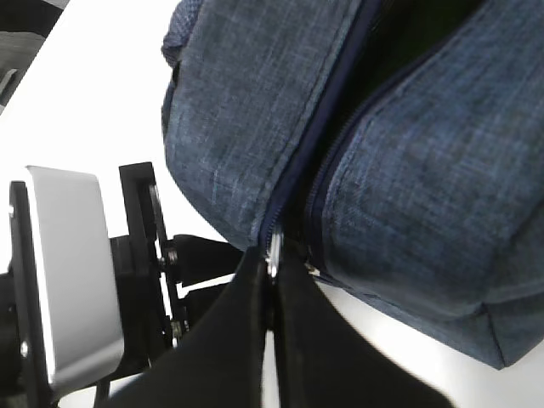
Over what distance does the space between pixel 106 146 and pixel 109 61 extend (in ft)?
0.42

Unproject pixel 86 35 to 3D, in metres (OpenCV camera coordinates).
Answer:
(-0.257, -0.211, 0.577)

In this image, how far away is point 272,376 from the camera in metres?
0.29

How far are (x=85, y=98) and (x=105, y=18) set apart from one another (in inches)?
4.97

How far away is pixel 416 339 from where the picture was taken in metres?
0.26

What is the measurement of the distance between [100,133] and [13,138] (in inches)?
6.82

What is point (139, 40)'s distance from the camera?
514mm

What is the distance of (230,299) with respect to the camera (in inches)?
3.47

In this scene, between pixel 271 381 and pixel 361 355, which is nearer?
pixel 361 355

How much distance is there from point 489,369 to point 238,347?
0.22m

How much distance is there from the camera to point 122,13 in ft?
1.82

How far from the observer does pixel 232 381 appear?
0.200 ft

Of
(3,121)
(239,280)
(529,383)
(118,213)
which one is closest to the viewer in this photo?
(239,280)

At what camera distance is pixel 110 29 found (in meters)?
0.55

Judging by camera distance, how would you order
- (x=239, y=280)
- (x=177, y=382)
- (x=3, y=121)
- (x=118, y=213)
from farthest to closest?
(x=3, y=121), (x=118, y=213), (x=239, y=280), (x=177, y=382)

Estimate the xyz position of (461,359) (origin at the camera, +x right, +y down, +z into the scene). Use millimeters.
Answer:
(109, 100, 245)

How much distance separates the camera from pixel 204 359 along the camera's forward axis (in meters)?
0.07

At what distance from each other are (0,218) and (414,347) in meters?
0.46

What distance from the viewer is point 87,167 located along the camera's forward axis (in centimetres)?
47.4

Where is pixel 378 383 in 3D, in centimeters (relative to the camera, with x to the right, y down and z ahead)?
(1.5, 2.8, 6.0)

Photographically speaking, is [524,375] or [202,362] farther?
[524,375]

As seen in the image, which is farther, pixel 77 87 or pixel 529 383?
pixel 77 87
